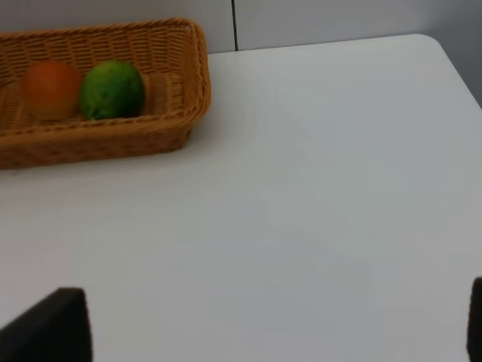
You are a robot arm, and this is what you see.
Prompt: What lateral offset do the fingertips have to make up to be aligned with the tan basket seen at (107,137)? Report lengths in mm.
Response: In the left-right direction, the tan basket seen at (107,137) is displaced from the claw by 153 mm to the left.

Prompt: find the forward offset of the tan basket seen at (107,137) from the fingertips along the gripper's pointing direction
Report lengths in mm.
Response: Depth-wise, along the approach, the tan basket seen at (107,137) lies in front of the fingers by 361 mm.

